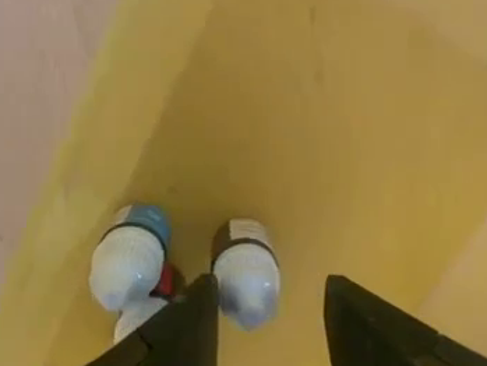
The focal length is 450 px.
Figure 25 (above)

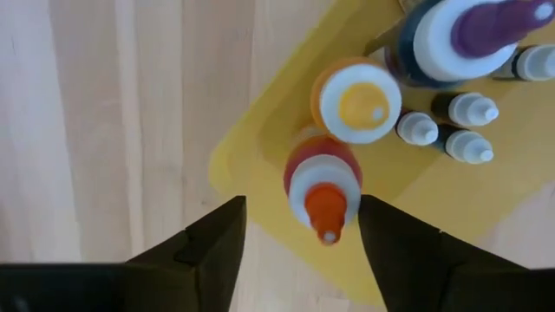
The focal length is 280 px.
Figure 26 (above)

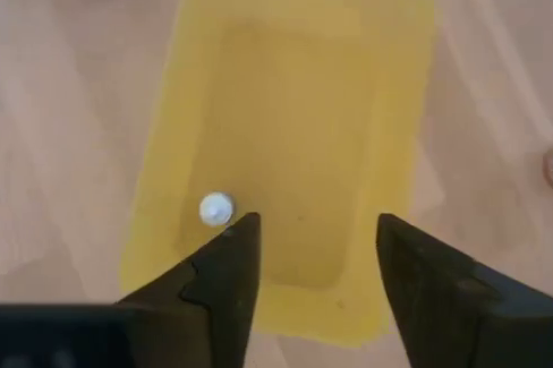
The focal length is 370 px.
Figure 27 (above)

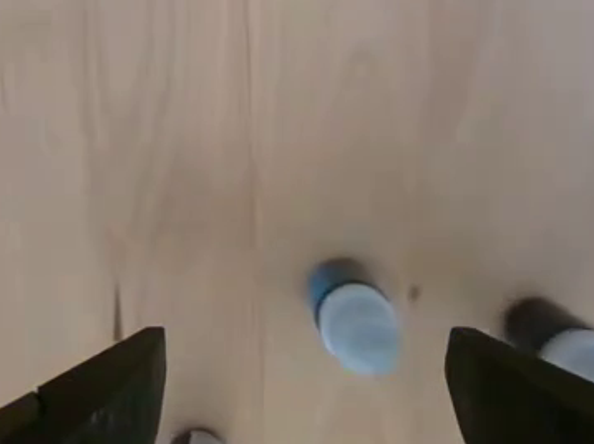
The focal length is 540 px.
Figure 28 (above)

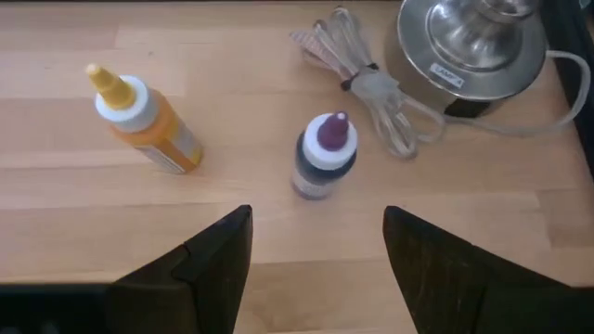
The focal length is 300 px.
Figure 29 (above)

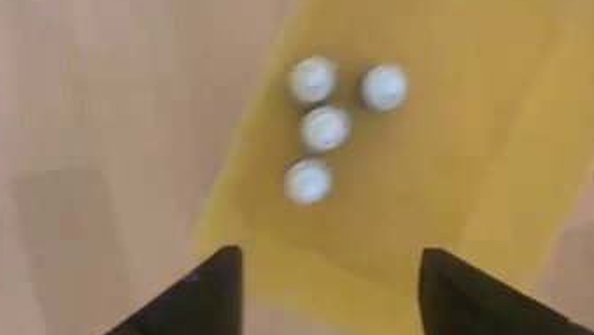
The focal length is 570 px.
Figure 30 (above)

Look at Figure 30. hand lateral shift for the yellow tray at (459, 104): Right 7.1 centimeters
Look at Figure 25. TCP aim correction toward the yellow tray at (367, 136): Right 3.1 centimeters, then up 3.6 centimeters
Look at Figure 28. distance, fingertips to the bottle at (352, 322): 3.1 centimeters
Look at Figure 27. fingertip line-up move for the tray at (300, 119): Left 0.4 centimeters, then up 0.7 centimeters
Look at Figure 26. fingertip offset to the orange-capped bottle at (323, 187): Right 0.5 centimeters, then up 1.1 centimeters, then back 0.5 centimeters
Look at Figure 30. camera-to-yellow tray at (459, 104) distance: 26.4 centimeters
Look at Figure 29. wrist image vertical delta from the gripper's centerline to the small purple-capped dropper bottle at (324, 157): Up 0.8 centimeters
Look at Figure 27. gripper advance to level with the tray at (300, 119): 13.9 centimeters
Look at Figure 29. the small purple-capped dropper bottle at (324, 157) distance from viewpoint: 15.1 centimeters
